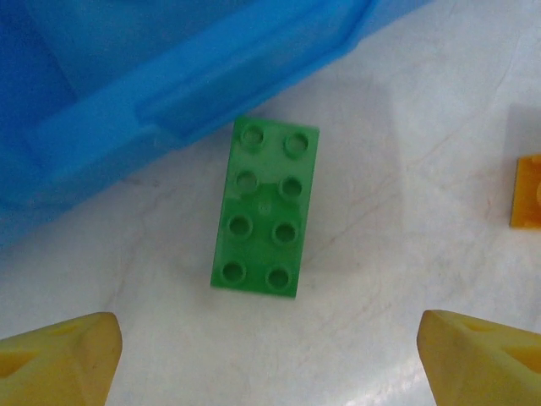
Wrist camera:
larger camera distance the green lego at x=266, y=207 or the point at x=262, y=45: the green lego at x=266, y=207
the point at x=354, y=368 behind the point at x=252, y=51 (depth): 52mm
measured distance the green lego at x=266, y=207 to the point at x=354, y=368: 79mm
